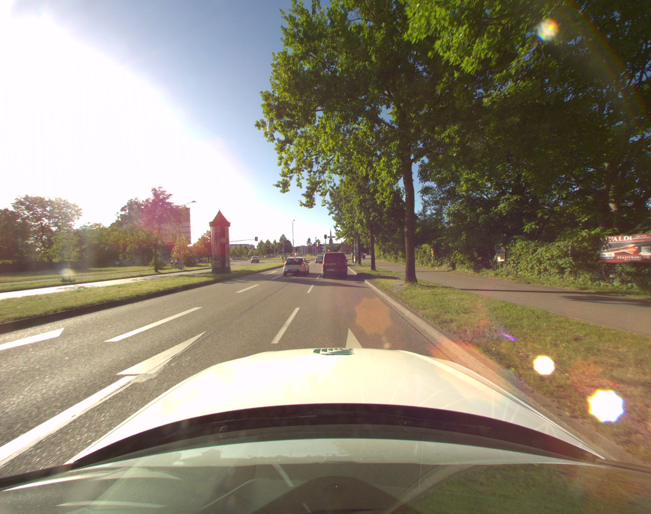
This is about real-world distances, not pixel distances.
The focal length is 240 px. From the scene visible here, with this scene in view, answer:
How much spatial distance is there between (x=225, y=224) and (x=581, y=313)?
69.3ft

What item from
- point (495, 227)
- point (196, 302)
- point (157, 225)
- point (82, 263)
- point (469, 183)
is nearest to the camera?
point (469, 183)

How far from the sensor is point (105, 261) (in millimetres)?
68940

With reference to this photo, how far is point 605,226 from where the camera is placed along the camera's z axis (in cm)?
926

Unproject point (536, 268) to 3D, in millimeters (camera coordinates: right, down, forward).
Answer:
(8845, 537, 10461)

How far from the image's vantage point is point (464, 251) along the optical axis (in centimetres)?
1461

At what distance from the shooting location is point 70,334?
196 inches

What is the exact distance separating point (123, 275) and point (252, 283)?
2535 centimetres

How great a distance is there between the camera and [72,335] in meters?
4.90

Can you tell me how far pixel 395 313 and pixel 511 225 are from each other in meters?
9.75

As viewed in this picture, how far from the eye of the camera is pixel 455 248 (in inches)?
606

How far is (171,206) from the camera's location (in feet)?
106

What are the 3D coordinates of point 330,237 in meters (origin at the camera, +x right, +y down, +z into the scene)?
(0.20, -4.08, 56.37)

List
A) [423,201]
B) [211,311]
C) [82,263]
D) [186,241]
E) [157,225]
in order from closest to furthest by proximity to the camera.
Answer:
[211,311], [423,201], [157,225], [186,241], [82,263]

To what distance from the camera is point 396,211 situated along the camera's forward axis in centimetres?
1824

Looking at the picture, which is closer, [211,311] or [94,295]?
[211,311]

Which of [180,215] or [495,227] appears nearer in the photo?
[495,227]

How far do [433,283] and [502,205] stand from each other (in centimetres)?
517

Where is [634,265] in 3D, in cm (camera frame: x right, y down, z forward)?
(930, 31, 745)

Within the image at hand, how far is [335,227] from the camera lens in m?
32.0

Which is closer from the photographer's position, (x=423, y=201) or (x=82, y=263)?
(x=423, y=201)

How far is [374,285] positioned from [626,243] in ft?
27.0

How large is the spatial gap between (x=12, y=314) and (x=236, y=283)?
8.80m
